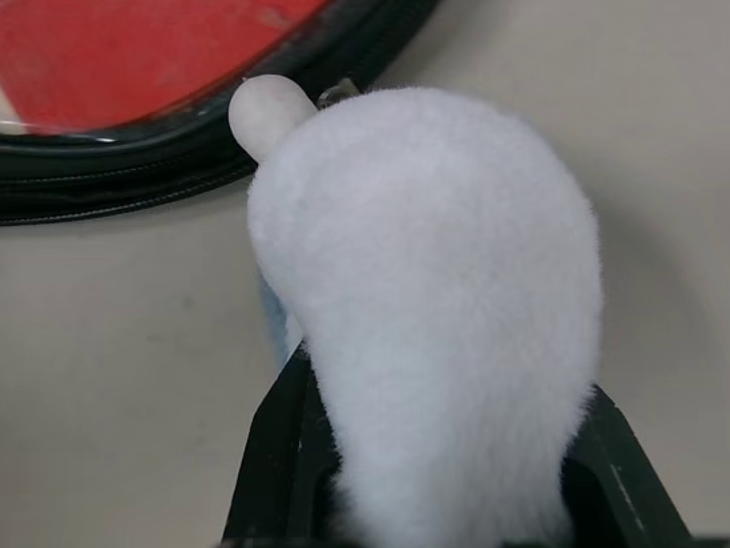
How far is the white plush toy at (432, 327) from me, looking through this camera?
[1] 37 cm
[2] 6 cm
[3] 20 cm
[4] 11 cm
2
So how far away from us is the spot at (499, 158) in this picture?
[1] 11 cm
[2] 20 cm
[3] 3 cm
[4] 6 cm
4
From where this photo was taken, how far away is the spot at (387, 108)?
[1] 5 cm
[2] 7 cm
[3] 3 cm
[4] 2 cm
2
So how far away from us is the spot at (567, 279) in this picture?
[1] 6 cm
[2] 9 cm
[3] 4 cm
[4] 3 cm
1
